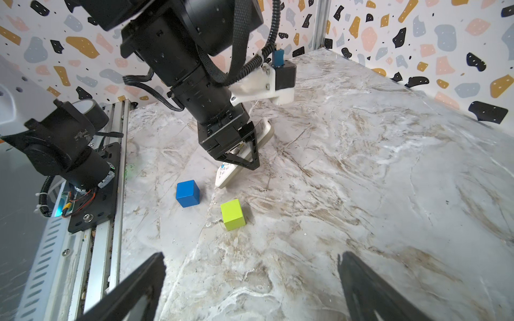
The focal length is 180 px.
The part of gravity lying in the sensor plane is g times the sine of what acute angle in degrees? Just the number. 41
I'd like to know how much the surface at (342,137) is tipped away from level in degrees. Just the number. 0
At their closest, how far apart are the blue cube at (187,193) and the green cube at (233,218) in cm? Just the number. 5
